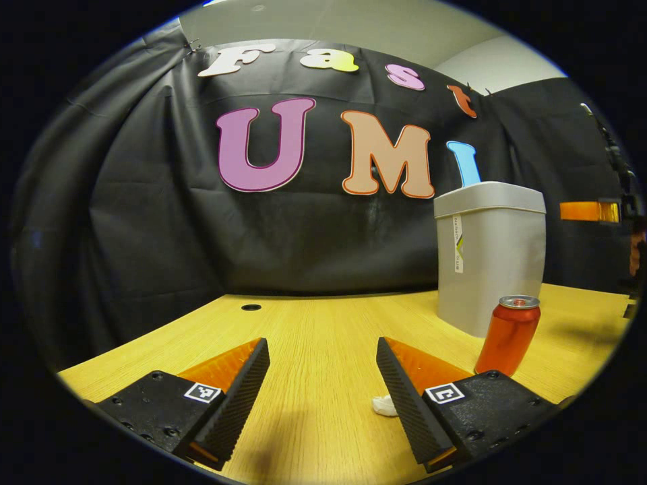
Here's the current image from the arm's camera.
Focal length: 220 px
Between the point at [320, 98] and the point at [209, 345], which is nearer the lens?
Between the point at [209, 345] and the point at [320, 98], the one more in the foreground is the point at [209, 345].
Give the depth of the point at [249, 378] relative to the camera. In centimeters, please. A rough figure will do.
The point at [249, 378] is at a depth of 9 cm.
Which is the far one, the point at [337, 354] or the point at [177, 230]?
Of the point at [337, 354] and the point at [177, 230], the camera is farther from the point at [177, 230].
Need the camera-distance difference: the point at [416, 274] minus the point at [469, 295]. In centimeters, please. A rough figure will do.
Behind the point at [469, 295], at a greater camera distance, sits the point at [416, 274], by 31 cm.
Could you tell me how far apart the point at [320, 98] and the point at [469, 295] really are, in centimeters? A rough figure will do.
Going straight from the point at [320, 98] to the point at [469, 295] covers 71 cm.
